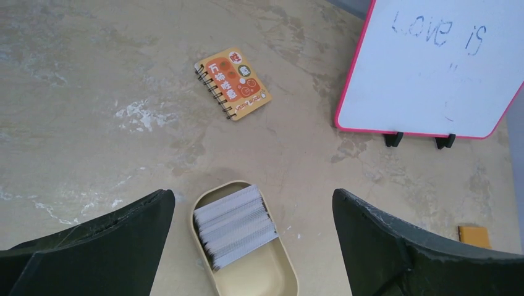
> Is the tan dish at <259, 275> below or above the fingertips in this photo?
below
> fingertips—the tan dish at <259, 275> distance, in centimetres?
around 27.6 cm
